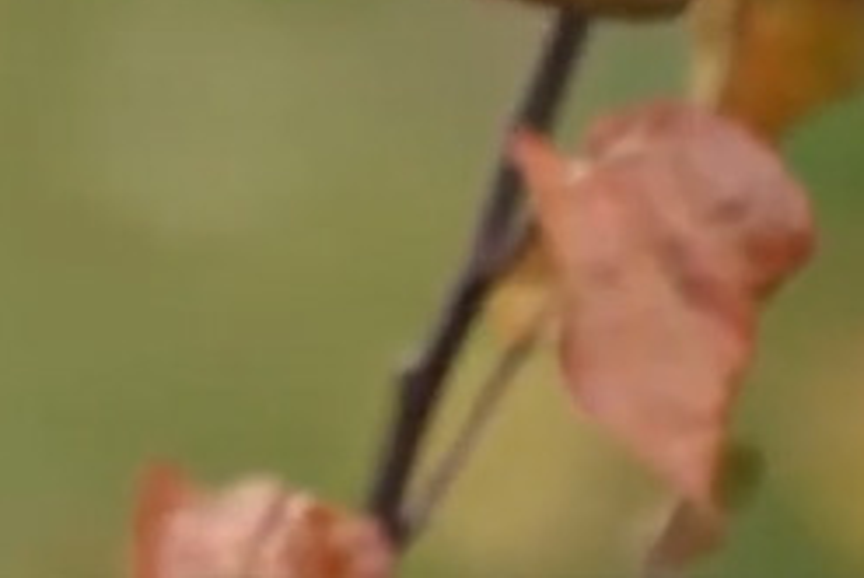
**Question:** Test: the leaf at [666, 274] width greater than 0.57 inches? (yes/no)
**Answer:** Yes.

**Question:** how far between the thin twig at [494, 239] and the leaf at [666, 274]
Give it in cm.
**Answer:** 6.8 centimeters.

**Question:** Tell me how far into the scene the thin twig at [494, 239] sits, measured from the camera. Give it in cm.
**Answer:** 82.4 centimeters.

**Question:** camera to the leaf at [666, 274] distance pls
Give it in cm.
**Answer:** 75.8 centimeters.

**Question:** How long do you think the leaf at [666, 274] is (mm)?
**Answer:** 54 millimeters.

